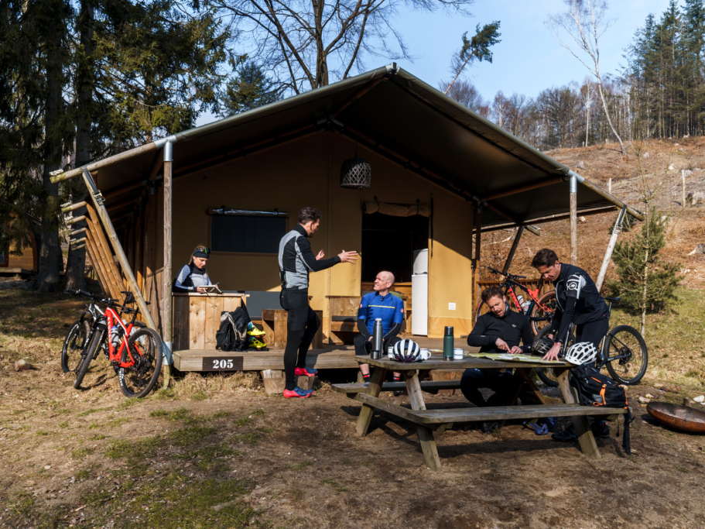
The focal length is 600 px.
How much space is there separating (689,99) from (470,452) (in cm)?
4009

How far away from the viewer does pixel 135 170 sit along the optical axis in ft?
22.1

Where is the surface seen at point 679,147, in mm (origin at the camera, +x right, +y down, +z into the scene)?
(18076, -6452, 32864)

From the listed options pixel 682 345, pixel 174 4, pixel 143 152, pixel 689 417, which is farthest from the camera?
pixel 174 4

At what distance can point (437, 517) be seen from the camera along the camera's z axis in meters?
3.08

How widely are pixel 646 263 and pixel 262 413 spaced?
27.3 feet

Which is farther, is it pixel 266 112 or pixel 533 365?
pixel 266 112

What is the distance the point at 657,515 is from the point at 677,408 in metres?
1.94

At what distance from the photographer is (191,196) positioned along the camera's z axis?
771cm

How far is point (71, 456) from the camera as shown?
401 centimetres

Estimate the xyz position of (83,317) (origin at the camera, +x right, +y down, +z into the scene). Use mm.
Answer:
(-3100, 606, 6929)

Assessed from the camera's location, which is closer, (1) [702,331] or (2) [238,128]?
(2) [238,128]

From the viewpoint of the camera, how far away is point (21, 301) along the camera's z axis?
497 inches

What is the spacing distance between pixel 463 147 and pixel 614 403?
4.10 metres

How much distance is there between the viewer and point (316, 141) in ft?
27.2

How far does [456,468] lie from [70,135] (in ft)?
27.3

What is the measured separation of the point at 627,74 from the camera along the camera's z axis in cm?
3828

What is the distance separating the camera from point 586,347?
13.9 feet

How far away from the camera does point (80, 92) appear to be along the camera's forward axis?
11.1m

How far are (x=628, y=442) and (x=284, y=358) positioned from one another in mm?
2842

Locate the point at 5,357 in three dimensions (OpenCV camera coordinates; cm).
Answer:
(-427, 114, 741)

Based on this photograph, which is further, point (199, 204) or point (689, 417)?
point (199, 204)

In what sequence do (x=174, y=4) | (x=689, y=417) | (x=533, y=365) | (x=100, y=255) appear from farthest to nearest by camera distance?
1. (x=174, y=4)
2. (x=100, y=255)
3. (x=689, y=417)
4. (x=533, y=365)
